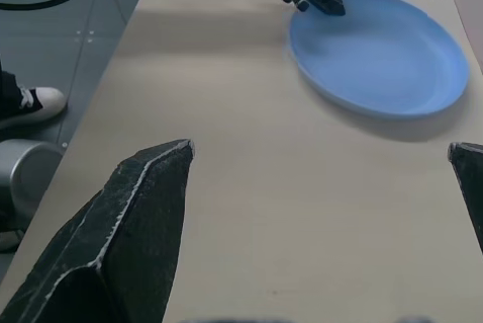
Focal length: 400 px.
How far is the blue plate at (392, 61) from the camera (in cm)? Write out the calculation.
Real span ≈ 19.2 cm
Opposite edges: (291, 22), (465, 89)
Apparent span = √((465 - 291)² + (89 - 22)²) = 186 px
Distance = focal length · real span / apparent span = 400 · 19.2 / 186 = 41.3 cm
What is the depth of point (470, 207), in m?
0.094
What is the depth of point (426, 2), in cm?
52.8
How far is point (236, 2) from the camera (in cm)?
45.4
